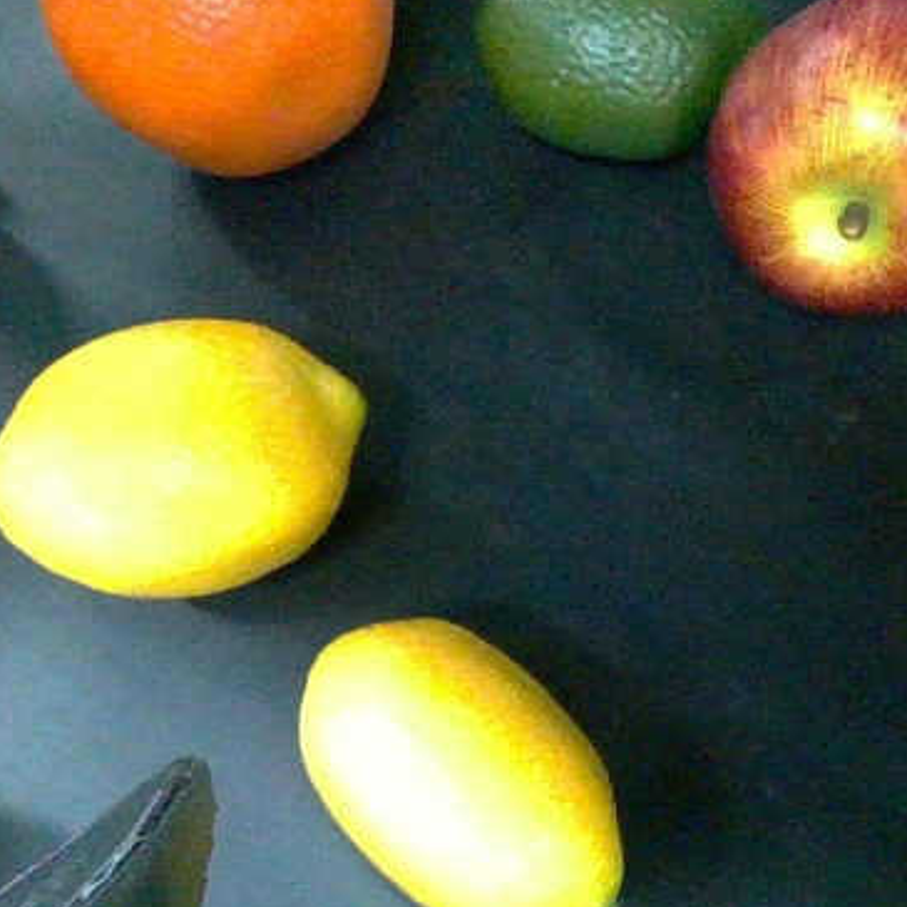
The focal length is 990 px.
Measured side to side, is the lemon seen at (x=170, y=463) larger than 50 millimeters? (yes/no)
yes
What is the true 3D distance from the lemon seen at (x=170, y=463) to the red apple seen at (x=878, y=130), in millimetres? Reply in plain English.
A string stretched from the lemon seen at (x=170, y=463) to the red apple seen at (x=878, y=130) would measure 178 millimeters.
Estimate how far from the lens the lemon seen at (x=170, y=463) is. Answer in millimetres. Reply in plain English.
Seen from the camera, the lemon seen at (x=170, y=463) lies at a depth of 215 millimeters.
